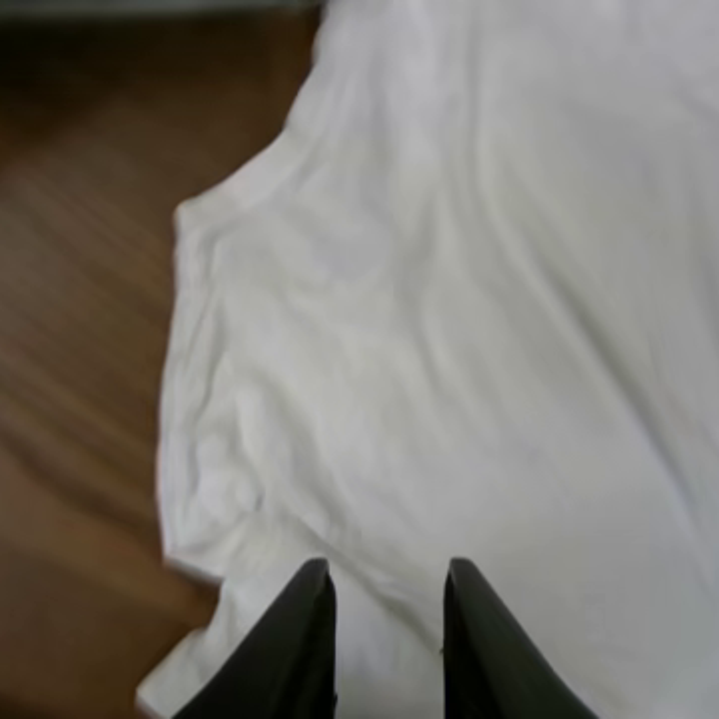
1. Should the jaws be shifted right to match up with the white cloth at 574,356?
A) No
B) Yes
B
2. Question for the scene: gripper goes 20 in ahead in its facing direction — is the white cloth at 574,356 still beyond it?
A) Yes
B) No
B
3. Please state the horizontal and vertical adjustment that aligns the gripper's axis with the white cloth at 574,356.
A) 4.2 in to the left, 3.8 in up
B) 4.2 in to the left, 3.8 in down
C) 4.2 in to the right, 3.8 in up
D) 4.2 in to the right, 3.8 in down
D
